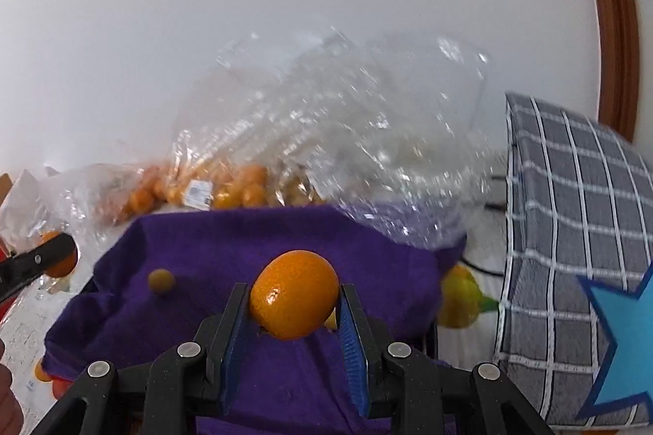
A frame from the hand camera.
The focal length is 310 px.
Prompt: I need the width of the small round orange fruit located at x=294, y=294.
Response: 1.2 inches.

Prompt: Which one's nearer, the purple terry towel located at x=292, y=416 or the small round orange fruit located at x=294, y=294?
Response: The small round orange fruit.

